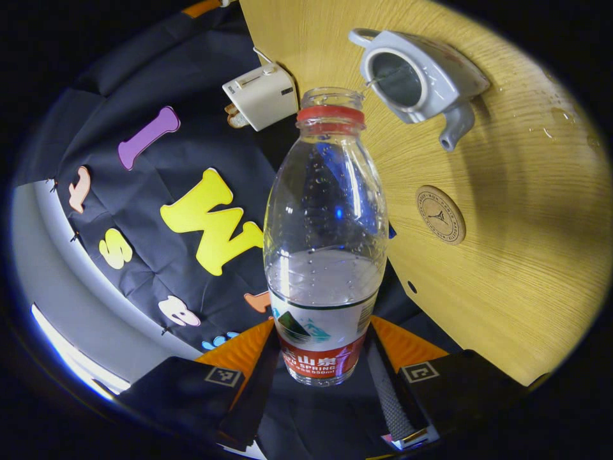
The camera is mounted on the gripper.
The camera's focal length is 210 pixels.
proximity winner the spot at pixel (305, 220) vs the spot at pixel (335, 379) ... spot at pixel (305, 220)
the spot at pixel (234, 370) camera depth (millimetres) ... 68
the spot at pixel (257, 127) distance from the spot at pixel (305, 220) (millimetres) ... 498
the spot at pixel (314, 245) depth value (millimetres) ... 81
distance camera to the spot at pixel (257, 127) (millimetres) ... 458
